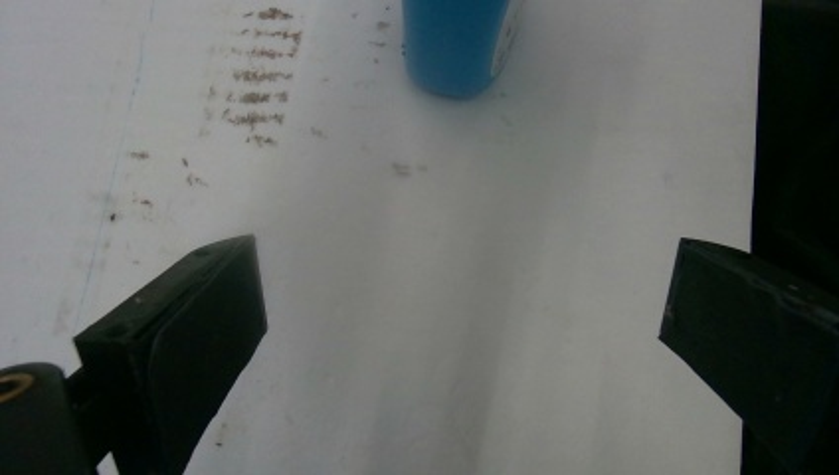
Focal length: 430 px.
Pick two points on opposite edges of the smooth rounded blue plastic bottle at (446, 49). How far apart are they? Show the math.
Actual size ≈ 4.2 cm
Edge pixels: (406, 49), (507, 49)
Apparent size = 507 − 406 = 101 px
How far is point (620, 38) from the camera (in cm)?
21.0
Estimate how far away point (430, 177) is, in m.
0.201
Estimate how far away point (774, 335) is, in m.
0.065
